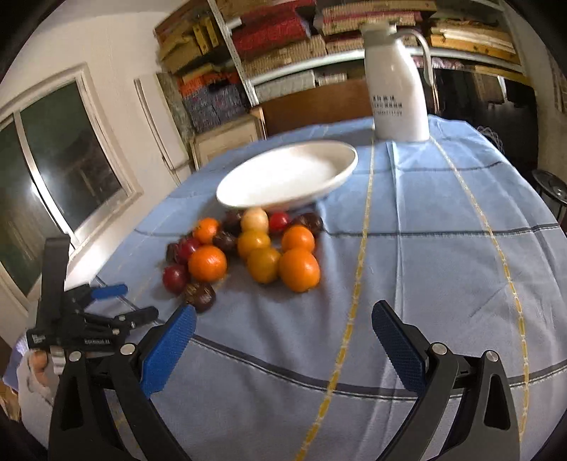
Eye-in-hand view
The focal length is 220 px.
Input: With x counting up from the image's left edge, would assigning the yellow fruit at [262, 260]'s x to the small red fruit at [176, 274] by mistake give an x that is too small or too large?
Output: Too large.
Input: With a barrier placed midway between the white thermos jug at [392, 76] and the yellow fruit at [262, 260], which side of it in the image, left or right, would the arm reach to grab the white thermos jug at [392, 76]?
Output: Right.
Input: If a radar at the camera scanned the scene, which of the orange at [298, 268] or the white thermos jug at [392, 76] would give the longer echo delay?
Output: The white thermos jug.
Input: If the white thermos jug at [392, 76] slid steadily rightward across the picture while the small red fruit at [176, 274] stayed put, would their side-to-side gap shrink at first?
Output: No.
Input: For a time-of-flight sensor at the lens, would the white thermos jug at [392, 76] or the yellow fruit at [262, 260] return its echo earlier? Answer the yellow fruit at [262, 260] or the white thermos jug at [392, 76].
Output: The yellow fruit.
